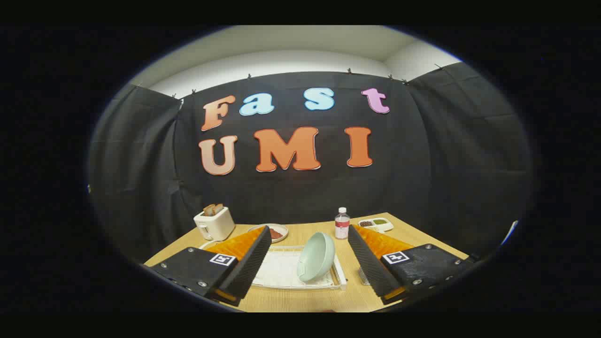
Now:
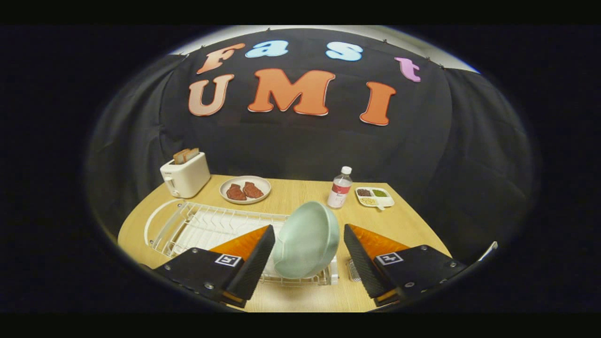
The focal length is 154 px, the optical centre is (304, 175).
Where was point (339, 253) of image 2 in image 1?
[348, 269]
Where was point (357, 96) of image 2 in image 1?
[339, 144]
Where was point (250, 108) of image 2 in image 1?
[257, 168]
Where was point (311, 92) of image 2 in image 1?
[303, 150]
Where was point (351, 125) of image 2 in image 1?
[342, 171]
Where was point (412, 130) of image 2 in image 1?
[394, 160]
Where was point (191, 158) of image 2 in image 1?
[219, 211]
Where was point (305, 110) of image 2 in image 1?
[302, 166]
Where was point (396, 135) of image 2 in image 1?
[383, 171]
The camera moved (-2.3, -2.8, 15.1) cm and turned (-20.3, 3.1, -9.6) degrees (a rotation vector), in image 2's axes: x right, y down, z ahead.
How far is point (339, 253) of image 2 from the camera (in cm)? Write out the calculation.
In image 1: (348, 269)
Lens distortion: too large to triangulate
Depth ≈ 34.5 cm
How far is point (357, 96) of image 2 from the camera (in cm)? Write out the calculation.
In image 1: (339, 144)
Lens distortion: too large to triangulate
Depth ≈ 56.5 cm
